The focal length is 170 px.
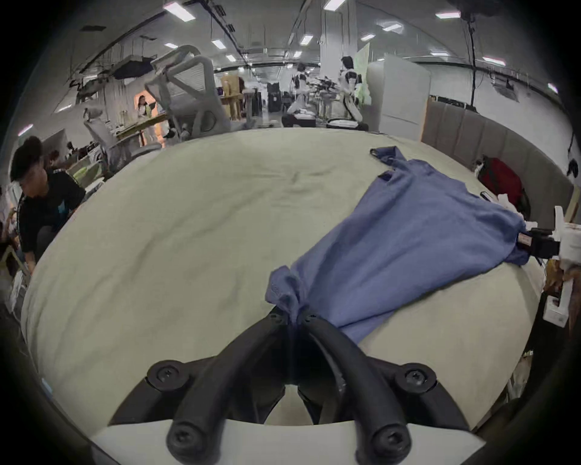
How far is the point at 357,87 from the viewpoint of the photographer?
2143 millimetres

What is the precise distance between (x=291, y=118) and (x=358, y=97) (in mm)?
1368

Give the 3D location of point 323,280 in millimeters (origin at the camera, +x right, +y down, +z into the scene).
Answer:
(29, 43, 151)

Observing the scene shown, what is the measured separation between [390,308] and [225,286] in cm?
15.6

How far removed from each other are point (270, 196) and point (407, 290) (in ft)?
0.758

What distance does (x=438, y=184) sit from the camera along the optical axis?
0.315 metres

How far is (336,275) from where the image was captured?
0.155 m

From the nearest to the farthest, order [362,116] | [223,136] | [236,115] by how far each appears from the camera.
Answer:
[223,136]
[236,115]
[362,116]

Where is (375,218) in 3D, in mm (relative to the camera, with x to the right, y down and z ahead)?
(112, -19, 211)

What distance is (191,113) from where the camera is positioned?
2.410 ft

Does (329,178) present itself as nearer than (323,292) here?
No

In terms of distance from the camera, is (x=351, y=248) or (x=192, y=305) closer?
(x=192, y=305)

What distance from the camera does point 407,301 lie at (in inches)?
5.32

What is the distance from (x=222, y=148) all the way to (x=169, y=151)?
389 millimetres

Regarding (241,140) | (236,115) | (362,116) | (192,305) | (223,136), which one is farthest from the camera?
(362,116)

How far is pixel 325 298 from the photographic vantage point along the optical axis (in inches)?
5.53

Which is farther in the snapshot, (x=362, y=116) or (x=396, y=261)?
(x=362, y=116)

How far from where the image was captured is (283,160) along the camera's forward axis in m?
0.407

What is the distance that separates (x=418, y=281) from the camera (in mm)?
142

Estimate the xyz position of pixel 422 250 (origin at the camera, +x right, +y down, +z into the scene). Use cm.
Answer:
(15.8, 2.1, 16.9)

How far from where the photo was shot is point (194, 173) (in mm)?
375

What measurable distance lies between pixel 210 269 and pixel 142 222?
0.647ft

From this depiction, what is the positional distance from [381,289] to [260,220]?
166mm
